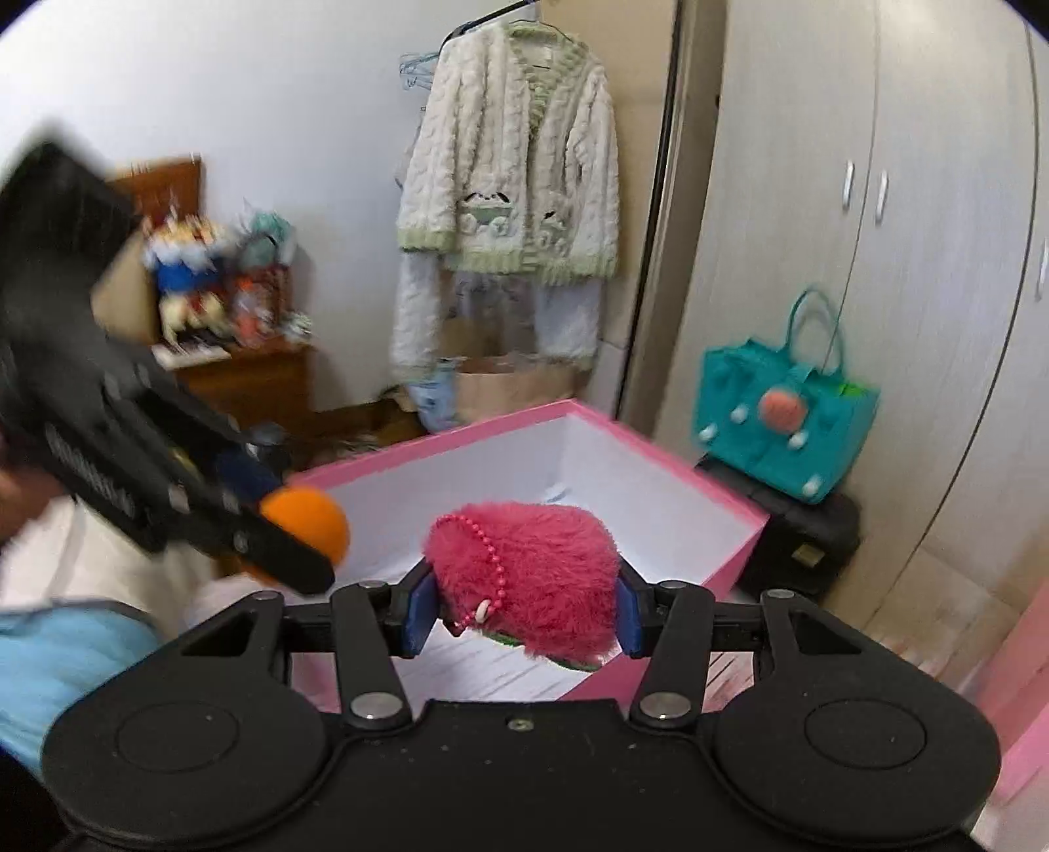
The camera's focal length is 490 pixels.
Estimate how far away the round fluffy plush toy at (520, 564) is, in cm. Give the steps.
True size ~ 3.6 cm
Opposite edges: (516, 639), (525, 504)
Apparent size = sqrt((525 - 516)**2 + (639 - 504)**2) = 135 px
Distance = focal length * true size / apparent size = 490 * 3.6 / 135 = 13.1 cm
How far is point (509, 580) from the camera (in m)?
0.12
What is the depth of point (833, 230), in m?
0.74
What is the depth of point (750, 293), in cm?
92.7
